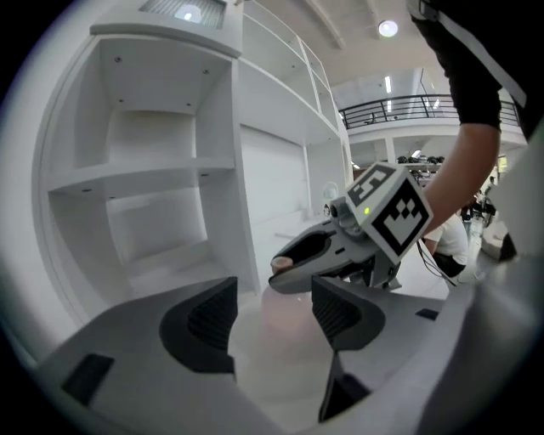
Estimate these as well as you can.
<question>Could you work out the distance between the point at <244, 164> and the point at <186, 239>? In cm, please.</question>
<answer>I'd say 35.5 cm.</answer>
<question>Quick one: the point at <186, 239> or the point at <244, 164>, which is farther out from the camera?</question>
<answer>My answer is the point at <244, 164>.</answer>
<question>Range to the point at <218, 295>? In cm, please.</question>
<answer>The camera is 6.4 cm from the point at <218, 295>.</answer>
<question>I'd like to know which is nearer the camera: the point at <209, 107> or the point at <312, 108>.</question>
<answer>The nearer one is the point at <209, 107>.</answer>
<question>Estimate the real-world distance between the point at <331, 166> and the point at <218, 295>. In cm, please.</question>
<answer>Roughly 86.8 cm in a straight line.</answer>
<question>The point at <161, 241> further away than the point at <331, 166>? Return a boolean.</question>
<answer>false</answer>
